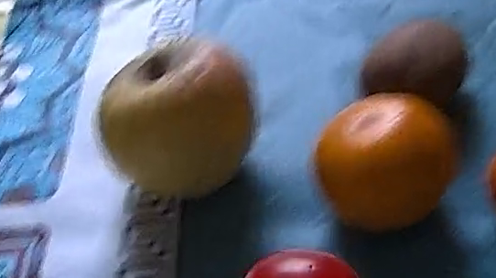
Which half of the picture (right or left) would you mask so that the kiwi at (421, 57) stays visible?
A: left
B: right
A
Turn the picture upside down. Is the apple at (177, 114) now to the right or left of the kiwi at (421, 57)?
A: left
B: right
B
